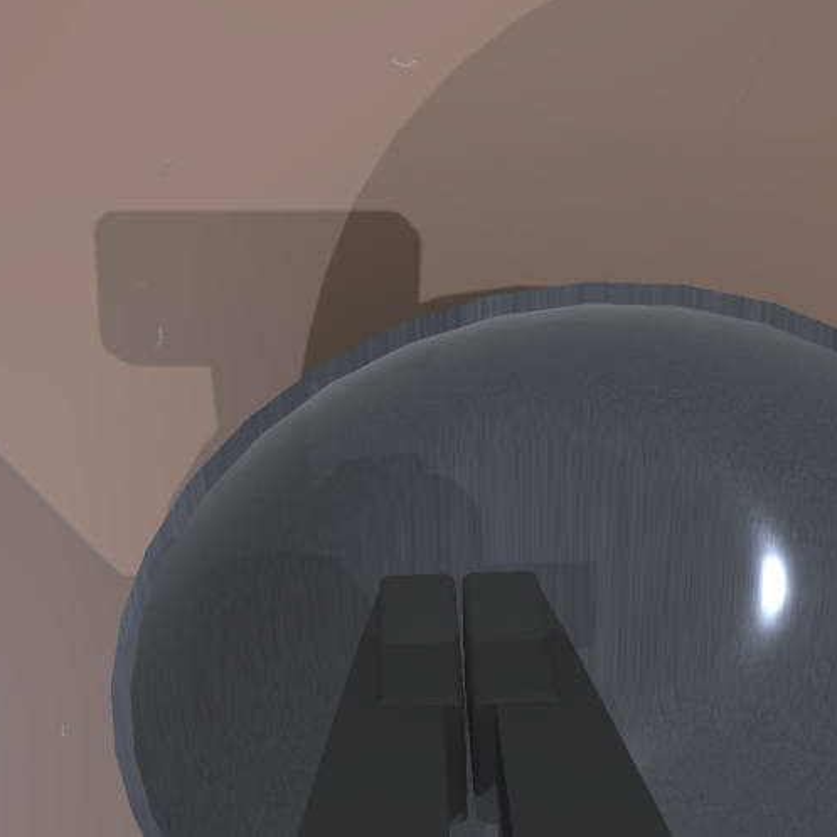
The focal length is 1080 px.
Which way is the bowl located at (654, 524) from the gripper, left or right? Right.
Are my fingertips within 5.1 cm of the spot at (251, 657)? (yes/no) No.
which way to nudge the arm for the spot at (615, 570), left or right Right.
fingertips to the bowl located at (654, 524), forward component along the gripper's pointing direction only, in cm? 8.5 cm.
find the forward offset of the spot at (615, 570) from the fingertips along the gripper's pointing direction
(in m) 0.085 m.
